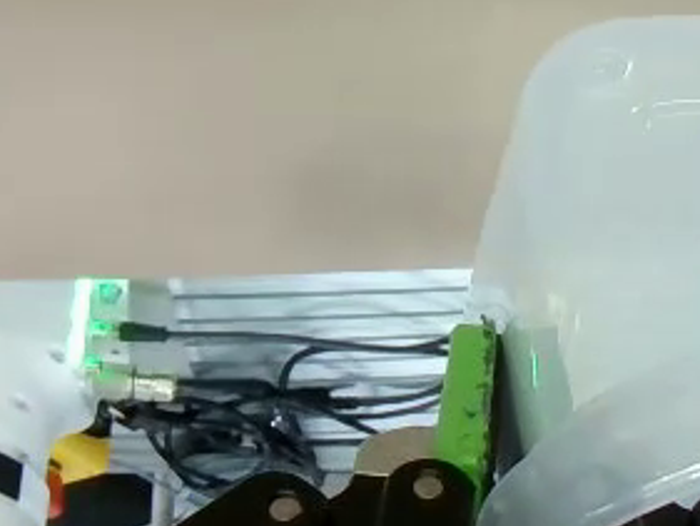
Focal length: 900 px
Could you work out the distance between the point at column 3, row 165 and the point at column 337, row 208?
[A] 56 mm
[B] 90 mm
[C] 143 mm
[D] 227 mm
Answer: [C] 143 mm
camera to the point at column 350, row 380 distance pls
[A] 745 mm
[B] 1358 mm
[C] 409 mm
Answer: [A] 745 mm
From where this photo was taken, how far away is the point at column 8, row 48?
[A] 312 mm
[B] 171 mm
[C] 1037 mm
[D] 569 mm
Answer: [A] 312 mm
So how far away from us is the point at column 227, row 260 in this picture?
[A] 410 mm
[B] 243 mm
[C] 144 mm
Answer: [A] 410 mm
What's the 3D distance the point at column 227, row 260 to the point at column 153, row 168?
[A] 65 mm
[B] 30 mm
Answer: [A] 65 mm
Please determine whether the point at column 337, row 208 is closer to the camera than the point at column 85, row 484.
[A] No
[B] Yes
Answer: [B] Yes
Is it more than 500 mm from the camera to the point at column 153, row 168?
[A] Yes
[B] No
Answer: [B] No
